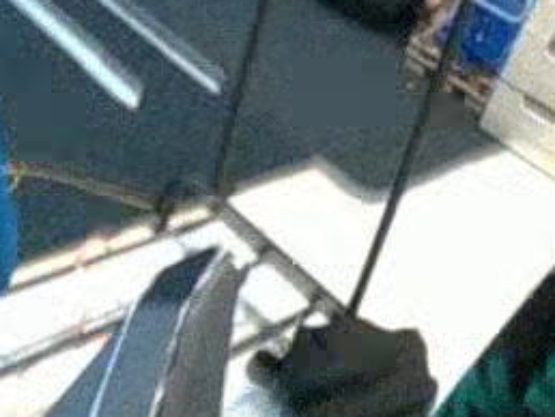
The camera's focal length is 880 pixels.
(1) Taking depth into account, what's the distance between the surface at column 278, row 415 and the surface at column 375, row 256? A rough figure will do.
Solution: About 25 centimeters
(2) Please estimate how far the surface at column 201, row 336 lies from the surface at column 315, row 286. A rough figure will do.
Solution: About 113 centimeters
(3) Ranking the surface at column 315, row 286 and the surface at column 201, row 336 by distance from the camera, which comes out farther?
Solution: The surface at column 315, row 286
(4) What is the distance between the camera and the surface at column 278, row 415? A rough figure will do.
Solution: About 120 centimeters
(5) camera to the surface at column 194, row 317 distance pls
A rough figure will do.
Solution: About 10 centimeters
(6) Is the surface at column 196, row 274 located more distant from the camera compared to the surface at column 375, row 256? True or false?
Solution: False
